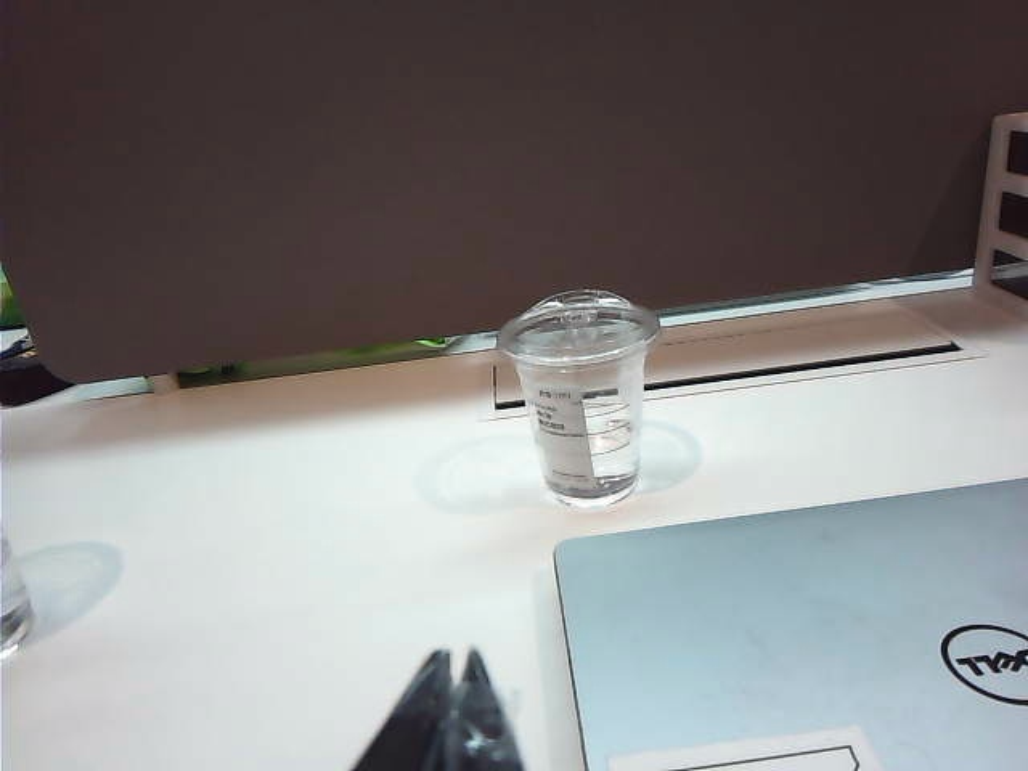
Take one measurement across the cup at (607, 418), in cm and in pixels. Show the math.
Physical size: about 12.7 cm
Opposite edges: (564, 293), (632, 491)
Apparent size = sqrt((632 - 564)^2 + (491 - 293)^2) = 209 px
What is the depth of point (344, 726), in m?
0.309
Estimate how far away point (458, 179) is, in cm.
61.9
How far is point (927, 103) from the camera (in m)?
0.611
